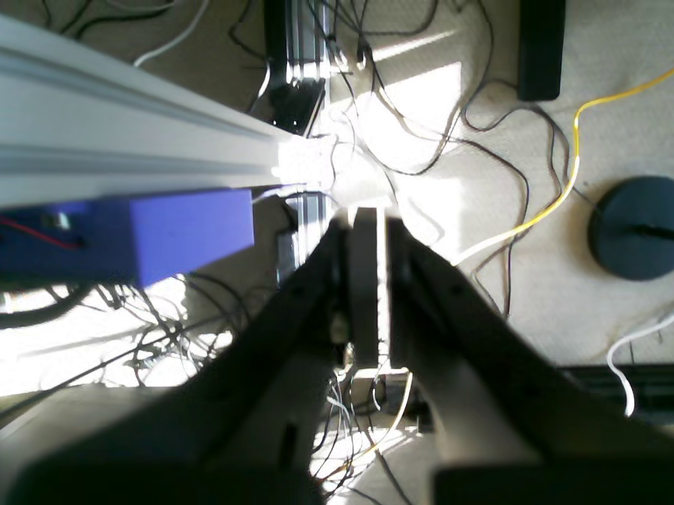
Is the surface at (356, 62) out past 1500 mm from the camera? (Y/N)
N
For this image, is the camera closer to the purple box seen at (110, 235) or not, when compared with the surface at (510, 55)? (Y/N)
Y
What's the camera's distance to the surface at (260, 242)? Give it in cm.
86.4 cm
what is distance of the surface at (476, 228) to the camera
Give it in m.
0.811 m
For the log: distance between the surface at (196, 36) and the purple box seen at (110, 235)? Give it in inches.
29.6 in
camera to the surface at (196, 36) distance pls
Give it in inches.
30.7 in
